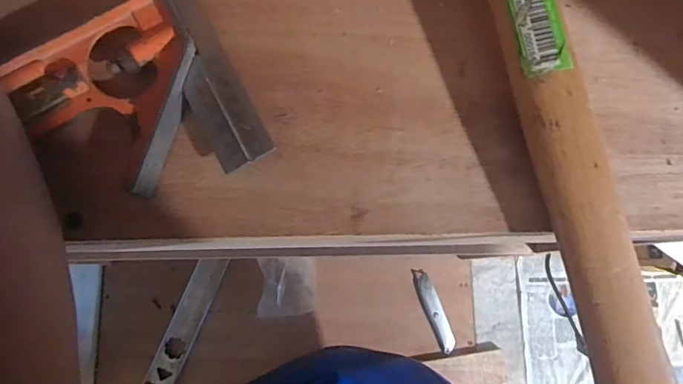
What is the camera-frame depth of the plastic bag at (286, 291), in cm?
87.1
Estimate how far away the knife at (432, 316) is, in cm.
86.3
